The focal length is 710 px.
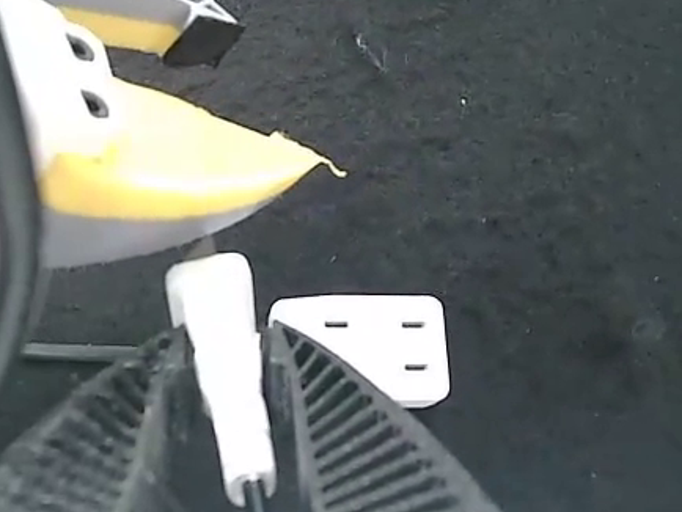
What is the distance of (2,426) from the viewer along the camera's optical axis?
0.639 feet

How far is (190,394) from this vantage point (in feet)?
0.383

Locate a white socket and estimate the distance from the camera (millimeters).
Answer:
(362,346), 199 millimeters

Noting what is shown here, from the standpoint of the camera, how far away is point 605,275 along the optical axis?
239 mm

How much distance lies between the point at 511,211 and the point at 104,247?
0.169 metres

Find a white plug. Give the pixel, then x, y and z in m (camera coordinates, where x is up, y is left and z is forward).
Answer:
[228, 380], at (-0.021, 0.018, 0.116)

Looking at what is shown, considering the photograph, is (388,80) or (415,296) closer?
(415,296)

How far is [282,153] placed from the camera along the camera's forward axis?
0.126 meters

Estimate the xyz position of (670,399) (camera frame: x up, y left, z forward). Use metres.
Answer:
(-0.043, -0.099, 0.228)

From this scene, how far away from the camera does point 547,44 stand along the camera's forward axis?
0.265m

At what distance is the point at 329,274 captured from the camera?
22.5cm

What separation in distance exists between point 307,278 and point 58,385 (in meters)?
0.080

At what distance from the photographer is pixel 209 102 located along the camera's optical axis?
0.237m

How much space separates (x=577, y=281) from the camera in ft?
0.776

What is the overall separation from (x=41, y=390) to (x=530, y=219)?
6.36 inches

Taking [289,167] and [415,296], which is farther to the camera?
[415,296]

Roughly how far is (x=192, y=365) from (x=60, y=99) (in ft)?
0.174

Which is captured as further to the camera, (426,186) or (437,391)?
(426,186)

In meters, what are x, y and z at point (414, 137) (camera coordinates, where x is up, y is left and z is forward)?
(0.040, -0.025, 0.244)
